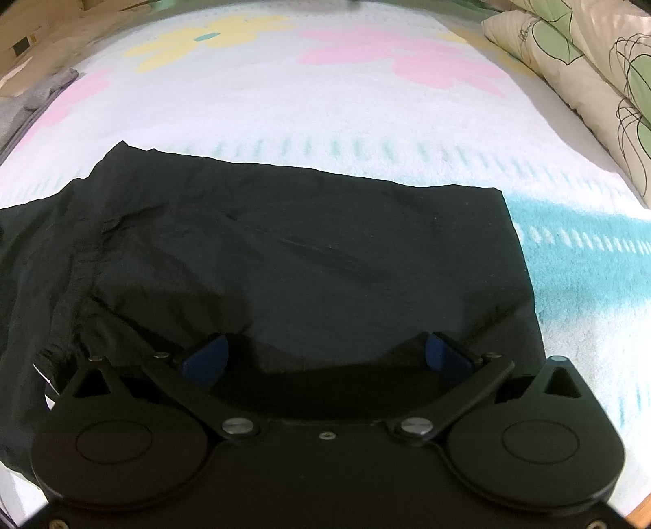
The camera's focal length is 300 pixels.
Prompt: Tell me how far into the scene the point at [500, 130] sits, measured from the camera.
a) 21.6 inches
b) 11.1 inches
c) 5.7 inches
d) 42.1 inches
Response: b

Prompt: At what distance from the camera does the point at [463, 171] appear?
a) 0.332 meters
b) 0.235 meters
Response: b

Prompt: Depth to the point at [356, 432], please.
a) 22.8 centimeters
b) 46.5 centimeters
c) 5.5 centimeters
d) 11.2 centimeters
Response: c

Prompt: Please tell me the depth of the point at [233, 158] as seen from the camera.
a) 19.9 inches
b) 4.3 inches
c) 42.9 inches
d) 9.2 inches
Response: d

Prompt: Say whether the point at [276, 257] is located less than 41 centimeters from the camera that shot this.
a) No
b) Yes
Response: b

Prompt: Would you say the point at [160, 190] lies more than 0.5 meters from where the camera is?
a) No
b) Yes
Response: a

